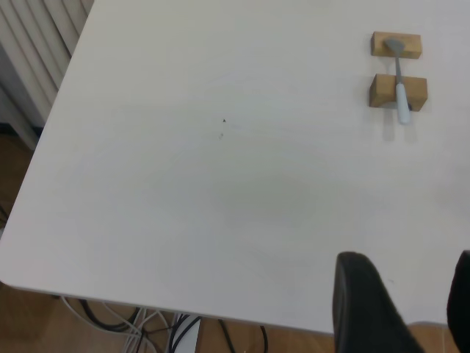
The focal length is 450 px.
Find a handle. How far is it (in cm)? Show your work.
Pixel: (402, 102)
Edges: (400, 83), (405, 124)
Size in the image = √((405 - 400)² + (124 - 83)²) = 41 px
Real size ≈ 5.1 cm
Depth = focal length × real size / size in the image = 450 × 5.1 / 41 = 56.0 cm
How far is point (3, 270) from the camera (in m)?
0.48
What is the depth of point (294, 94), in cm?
57.5
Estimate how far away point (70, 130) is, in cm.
55.7
